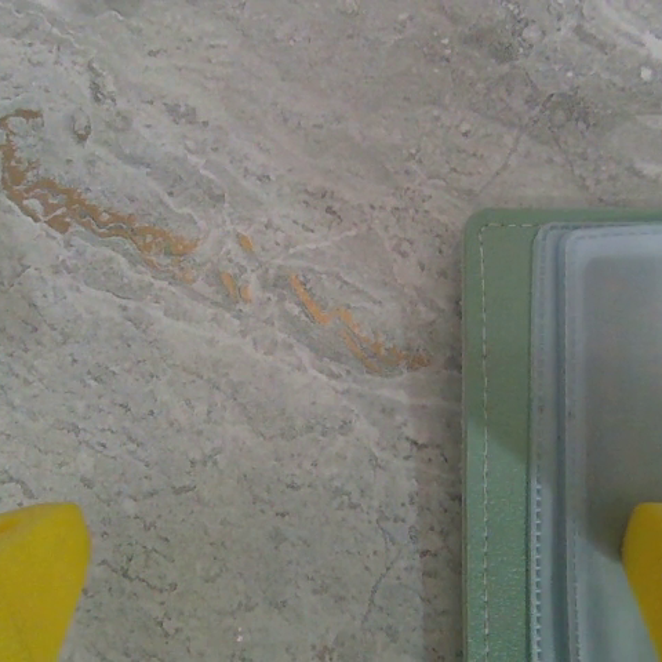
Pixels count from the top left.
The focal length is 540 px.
How far should the hand move laterally to line up with the sage-green card holder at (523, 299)? A rough figure will do. right by 0.03 m
Let me know the depth of the sage-green card holder. A rough figure will do. 0.10 m
Does pointing the jaws straight at the sage-green card holder require an upward or a downward shift in the gripper camera image? up
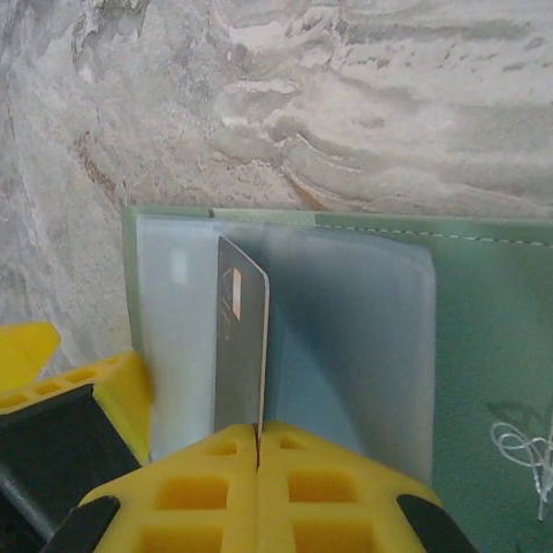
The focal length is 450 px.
How far should the hand move laterally to line up with the sage-green card holder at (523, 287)? A rough figure will do. right by 0.04 m
Let me know the depth of the sage-green card holder. A rough figure will do. 0.07 m
Does pointing the jaws straight at the sage-green card holder require an upward or a downward shift in the gripper camera image? up
